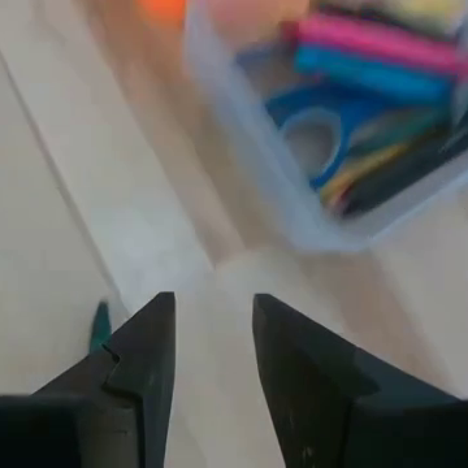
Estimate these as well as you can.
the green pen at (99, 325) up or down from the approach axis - down
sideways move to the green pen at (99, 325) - 4 centimeters to the left
